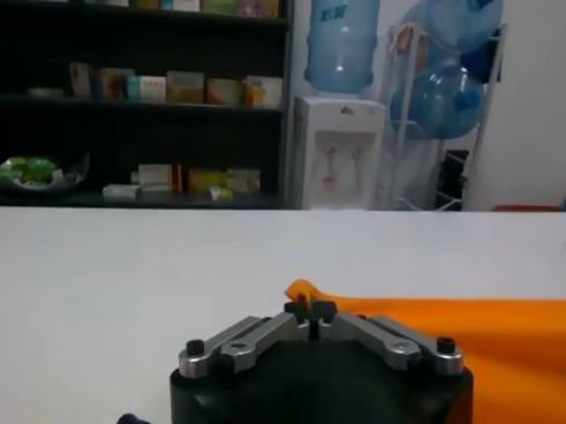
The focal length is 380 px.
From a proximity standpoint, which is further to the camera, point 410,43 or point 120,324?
point 410,43

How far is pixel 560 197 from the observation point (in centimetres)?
207.7

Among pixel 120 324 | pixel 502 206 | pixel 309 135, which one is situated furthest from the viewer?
pixel 502 206

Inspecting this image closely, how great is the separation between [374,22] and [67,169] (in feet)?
4.508

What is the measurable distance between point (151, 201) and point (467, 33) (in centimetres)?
132.7

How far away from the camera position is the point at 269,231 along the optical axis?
1.669 ft

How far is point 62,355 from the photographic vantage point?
282mm

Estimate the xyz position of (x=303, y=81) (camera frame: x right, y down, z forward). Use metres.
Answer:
(0.086, -0.538, 1.575)

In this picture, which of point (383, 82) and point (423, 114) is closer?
point (423, 114)

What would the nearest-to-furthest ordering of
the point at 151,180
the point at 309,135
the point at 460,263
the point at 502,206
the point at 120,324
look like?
1. the point at 120,324
2. the point at 460,263
3. the point at 309,135
4. the point at 151,180
5. the point at 502,206

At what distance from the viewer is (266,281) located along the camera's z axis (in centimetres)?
39.2

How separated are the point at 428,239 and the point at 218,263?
282 mm

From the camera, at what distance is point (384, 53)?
1.680 meters

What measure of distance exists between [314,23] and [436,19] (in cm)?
43.2

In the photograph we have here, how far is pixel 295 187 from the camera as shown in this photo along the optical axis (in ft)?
5.248

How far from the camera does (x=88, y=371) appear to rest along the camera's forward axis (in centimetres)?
26.9

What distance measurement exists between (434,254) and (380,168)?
1.466 meters

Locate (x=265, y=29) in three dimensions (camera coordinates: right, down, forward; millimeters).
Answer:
(-70, -732, 1535)

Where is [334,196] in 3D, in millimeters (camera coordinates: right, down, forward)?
(207, -62, 1523)

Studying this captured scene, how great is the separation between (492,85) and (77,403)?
1.640 m

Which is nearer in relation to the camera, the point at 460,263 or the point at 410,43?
the point at 460,263

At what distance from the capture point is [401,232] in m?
0.525

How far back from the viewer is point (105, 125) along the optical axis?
1648mm
